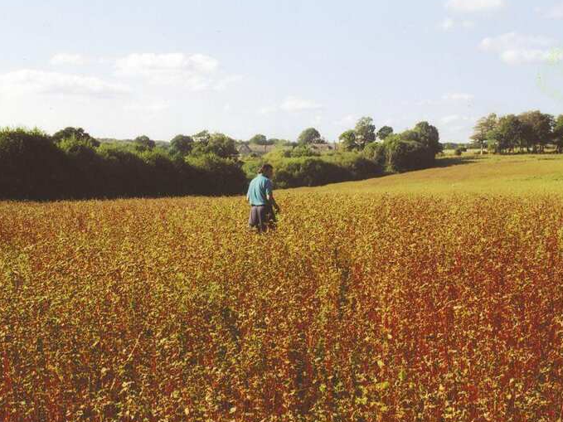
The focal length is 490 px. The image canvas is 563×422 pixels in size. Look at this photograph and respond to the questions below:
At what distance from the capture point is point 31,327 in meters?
5.52

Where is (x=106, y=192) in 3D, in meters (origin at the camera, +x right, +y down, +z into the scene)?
(-14.89, -1.55, 42.06)

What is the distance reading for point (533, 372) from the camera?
16.3ft

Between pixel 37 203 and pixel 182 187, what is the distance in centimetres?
2708

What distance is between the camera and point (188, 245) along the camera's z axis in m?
9.53

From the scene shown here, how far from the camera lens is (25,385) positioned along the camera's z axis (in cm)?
476

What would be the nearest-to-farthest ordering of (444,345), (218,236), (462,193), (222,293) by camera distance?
1. (444,345)
2. (222,293)
3. (218,236)
4. (462,193)

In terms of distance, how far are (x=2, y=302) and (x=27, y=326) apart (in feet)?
2.46

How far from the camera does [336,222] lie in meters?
11.9

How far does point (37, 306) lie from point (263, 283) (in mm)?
2973

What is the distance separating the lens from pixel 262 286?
7.21 m

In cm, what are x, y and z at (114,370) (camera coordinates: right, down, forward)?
(-159, 152, 470)

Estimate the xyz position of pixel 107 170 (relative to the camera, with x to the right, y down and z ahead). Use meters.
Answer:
(-14.97, -3.49, 42.50)

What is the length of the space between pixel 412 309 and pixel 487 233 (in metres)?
5.45

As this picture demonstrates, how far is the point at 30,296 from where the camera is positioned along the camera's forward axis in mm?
6438

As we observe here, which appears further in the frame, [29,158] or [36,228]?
[29,158]

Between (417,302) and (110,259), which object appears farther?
(110,259)

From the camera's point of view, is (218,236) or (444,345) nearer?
(444,345)

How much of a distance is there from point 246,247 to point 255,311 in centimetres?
341

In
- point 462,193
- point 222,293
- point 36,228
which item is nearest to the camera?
point 222,293

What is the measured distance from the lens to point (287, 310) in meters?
5.93

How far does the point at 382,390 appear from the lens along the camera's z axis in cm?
401

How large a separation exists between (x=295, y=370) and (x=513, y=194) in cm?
2634
